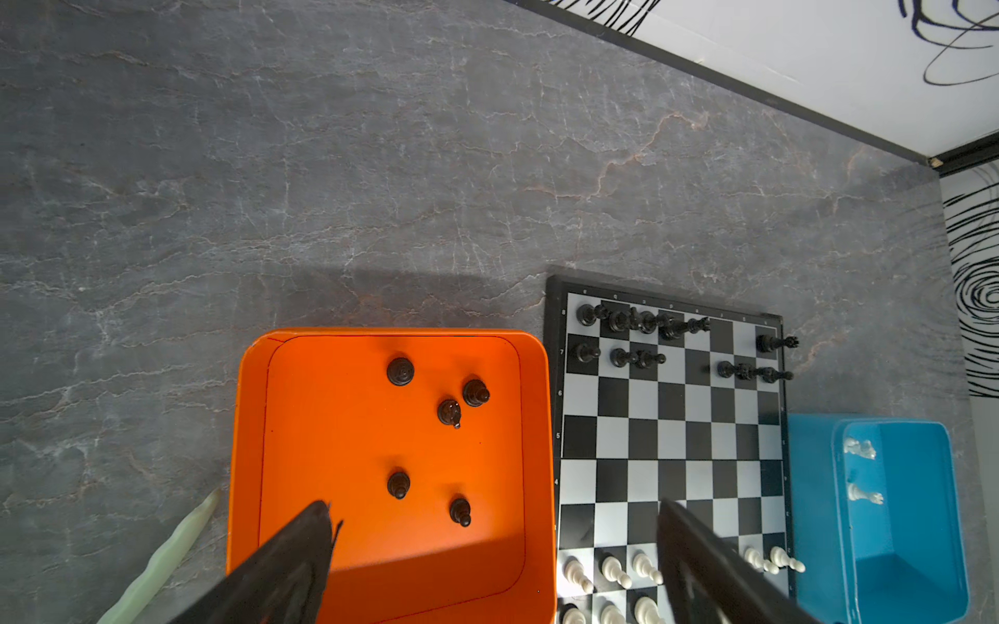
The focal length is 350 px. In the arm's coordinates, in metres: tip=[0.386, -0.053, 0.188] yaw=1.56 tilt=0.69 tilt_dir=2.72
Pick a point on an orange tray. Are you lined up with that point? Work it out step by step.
Orange tray: at (246, 432)
Going straight down, the gripper lands at: (418, 428)
Offset right in the image ≈ -0.098 m
Offset up in the image ≈ 0.008 m
Image right, in the arm's axes = (cos(yaw), sin(yaw)) = (cos(1.56), sin(1.56)) = (0.011, 1.000)
Image up, in the arm's axes = (-sin(yaw), cos(yaw)) = (-1.000, 0.011)
Move = offset right × image right + offset up × image up = -0.098 × (0.011, 1.000) + 0.008 × (-1.000, 0.011) = (-0.009, -0.098) m
Target = tip + move = (0.386, -0.053) + (-0.009, -0.098) = (0.377, -0.151) m
Distance to move = √((-0.009)² + (-0.098)²) = 0.098 m
Lined up (within 0.02 m)? 0.098 ≥ 0.02, so no
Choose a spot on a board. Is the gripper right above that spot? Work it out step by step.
Board: at (643, 439)
Going straight down, the gripper lands at: (418, 428)
Offset right in the image ≈ 0.194 m
Offset up in the image ≈ -0.017 m
Image right, in the arm's axes = (cos(yaw), sin(yaw)) = (cos(1.56), sin(1.56)) = (0.011, 1.000)
Image up, in the arm's axes = (-sin(yaw), cos(yaw)) = (-1.000, 0.011)
Move = offset right × image right + offset up × image up = 0.194 × (0.011, 1.000) + (-0.017) × (-1.000, 0.011) = (0.019, 0.194) m
Target = tip + move = (0.386, -0.053) + (0.019, 0.194) = (0.405, 0.141) m
Distance to move = √(0.019² + 0.194²) = 0.195 m
Lined up (within 0.02 m)? 0.195 ≥ 0.02, so no
